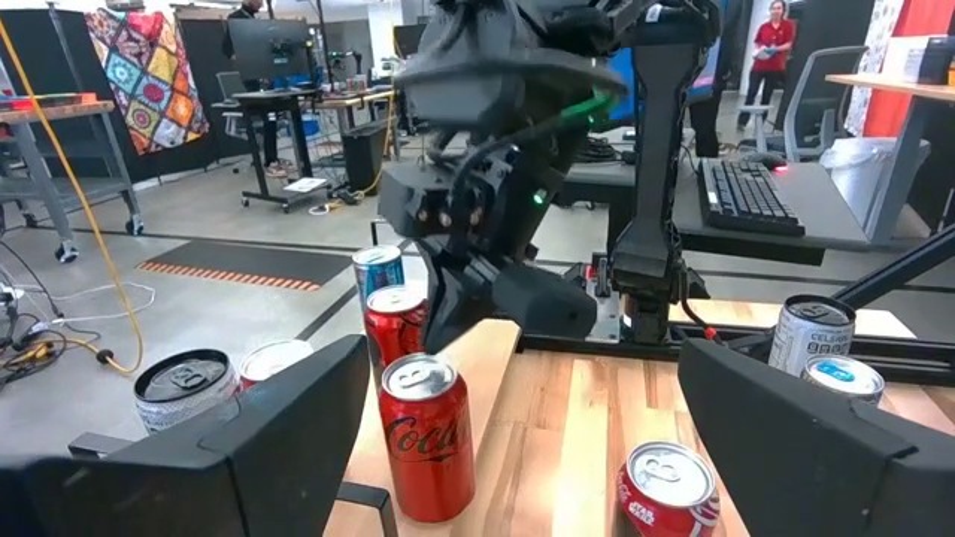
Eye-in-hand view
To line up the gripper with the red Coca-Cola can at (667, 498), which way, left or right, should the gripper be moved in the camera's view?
right
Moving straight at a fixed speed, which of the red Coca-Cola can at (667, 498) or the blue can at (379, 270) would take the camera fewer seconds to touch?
the red Coca-Cola can
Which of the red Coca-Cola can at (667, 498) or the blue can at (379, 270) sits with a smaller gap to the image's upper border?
the blue can
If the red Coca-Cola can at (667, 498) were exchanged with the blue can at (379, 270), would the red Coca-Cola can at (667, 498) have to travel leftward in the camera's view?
yes
